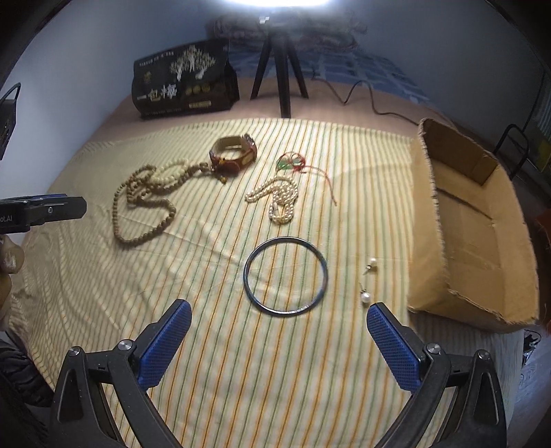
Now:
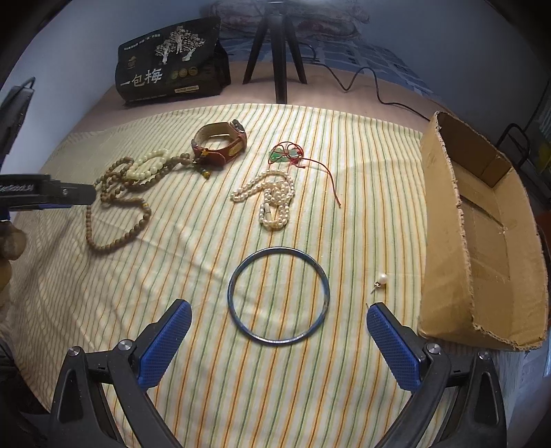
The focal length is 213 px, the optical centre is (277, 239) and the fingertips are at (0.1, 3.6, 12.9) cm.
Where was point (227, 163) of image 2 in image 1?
[241, 170]
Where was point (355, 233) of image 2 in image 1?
[349, 225]
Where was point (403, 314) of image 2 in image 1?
[393, 292]
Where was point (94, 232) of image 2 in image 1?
[121, 228]
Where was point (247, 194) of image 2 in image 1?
[259, 195]
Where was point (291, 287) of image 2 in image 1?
[296, 268]
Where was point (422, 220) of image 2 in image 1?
[410, 214]
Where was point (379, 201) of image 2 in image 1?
[371, 199]
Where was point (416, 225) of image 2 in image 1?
[404, 219]
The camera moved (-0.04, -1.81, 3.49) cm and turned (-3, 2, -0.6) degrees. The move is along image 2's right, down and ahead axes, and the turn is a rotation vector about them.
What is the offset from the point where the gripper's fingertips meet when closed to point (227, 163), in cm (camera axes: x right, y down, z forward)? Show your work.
Match in image 1: (241, 170)
Lens distortion: small
With the camera's turn undone = (241, 170) rotated by (3, -2, 0.6) degrees = (233, 157)
Disparity in x = 233 - 227 = 6 px, too small to triangulate
Estimated depth: about 20.1 cm
Right of the camera: about -5.0 cm
Down from the camera: about -7.7 cm
Offset = (right, down, depth) - fingertips = (-5.0, -7.7, 20.1) - (0.1, 3.6, 12.9) = (-5.1, -11.3, 7.2) cm
Between the fingers? no
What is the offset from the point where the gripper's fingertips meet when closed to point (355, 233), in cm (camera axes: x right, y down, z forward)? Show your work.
Match in image 1: (349, 225)
Lens distortion: small
With the camera's turn undone = (349, 225) rotated by (3, -2, 0.6) degrees = (341, 215)
Disparity in y = 215 - 233 = -18 px
Pixels from centre = 215 - 239 = -24 px
Depth = (focal length * move down - pixels from centre * move ahead) / disparity = (213 * (-1.81) - (-24) * 3.49) / (-18) = (-385.53 - (-83.76)) / (-18) = -301.77 / (-18) = 16.8 cm
Right of the camera: about 6.5 cm
Down from the camera: about -0.5 cm
Offset = (right, down, depth) - fingertips = (6.5, -0.5, 16.8) - (0.1, 3.6, 12.9) = (6.4, -4.1, 3.9) cm
Between the fingers? no
